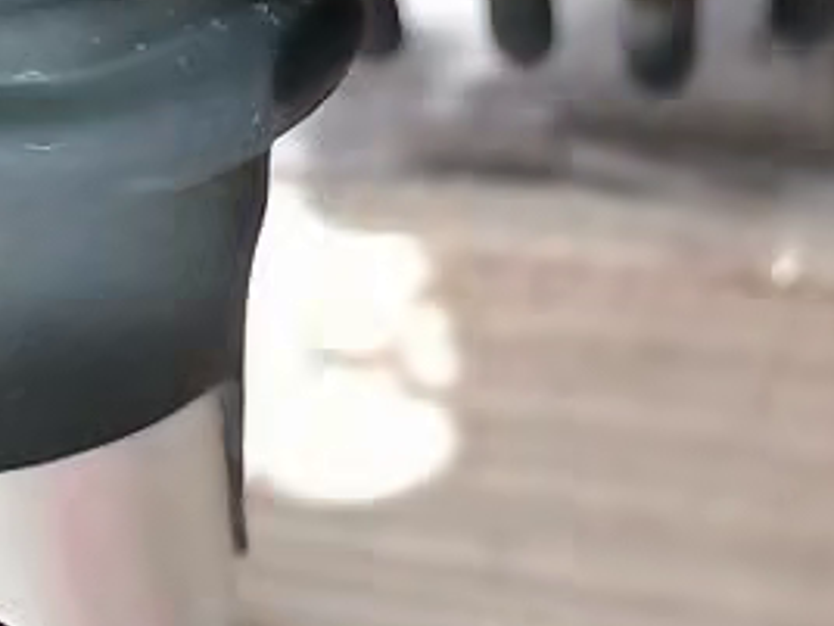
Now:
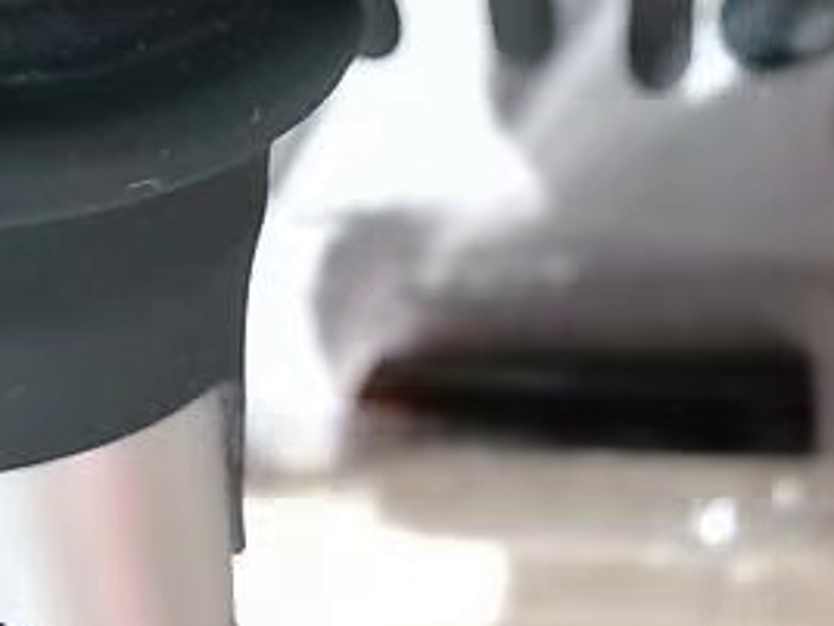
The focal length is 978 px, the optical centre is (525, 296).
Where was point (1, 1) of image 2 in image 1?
on the gripper
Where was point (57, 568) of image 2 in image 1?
on the gripper
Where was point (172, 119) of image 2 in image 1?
on the gripper
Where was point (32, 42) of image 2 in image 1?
on the gripper
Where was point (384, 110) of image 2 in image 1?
out of view
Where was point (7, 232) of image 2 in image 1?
on the gripper
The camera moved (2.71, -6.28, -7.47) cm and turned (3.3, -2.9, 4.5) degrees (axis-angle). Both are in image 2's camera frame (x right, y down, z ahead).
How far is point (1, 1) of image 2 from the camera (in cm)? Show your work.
Same point in image 1: it moves with the camera, so can't triangulate
Depth ≈ 5.5 cm
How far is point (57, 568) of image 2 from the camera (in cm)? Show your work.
Same point in image 1: it moves with the camera, so can't triangulate
Depth ≈ 9.3 cm
